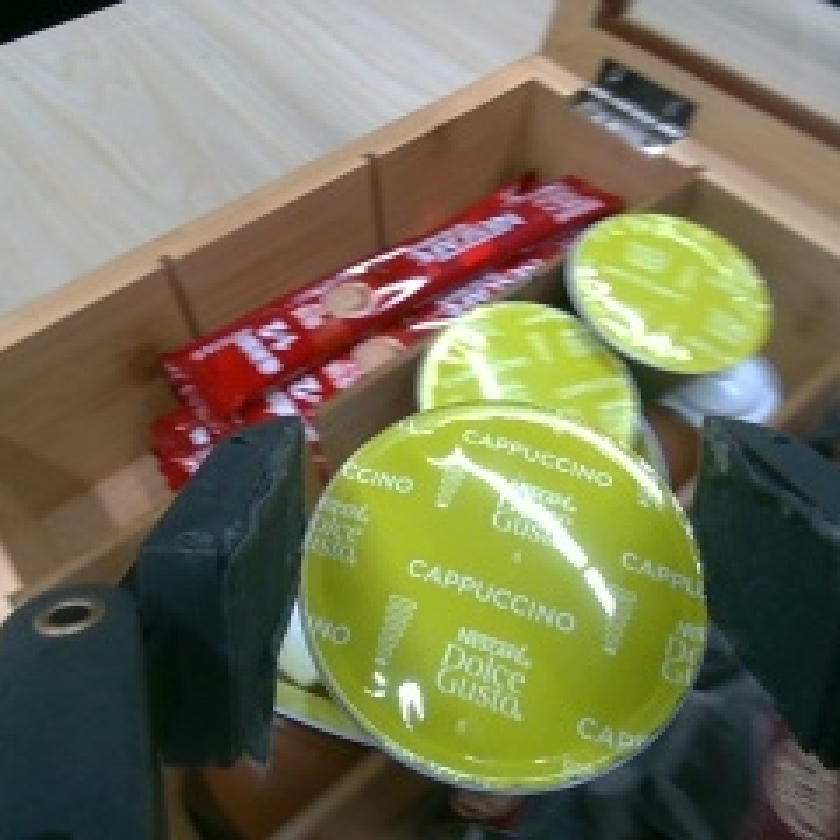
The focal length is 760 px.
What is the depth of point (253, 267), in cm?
22.7
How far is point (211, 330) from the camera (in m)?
0.231
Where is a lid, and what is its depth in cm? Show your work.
Position in the image: (502, 607)
Edges: (302, 596), (701, 596)
Span in pixels = 701 - 302 = 399 px
Physical span ~ 4.4 cm
Distance from the camera = focal length * physical span / span in pixels = 760 * 4.4 / 399 = 8.4 cm
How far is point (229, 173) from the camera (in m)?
0.349
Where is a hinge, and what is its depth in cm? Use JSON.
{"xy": [628, 103], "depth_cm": 24.5}
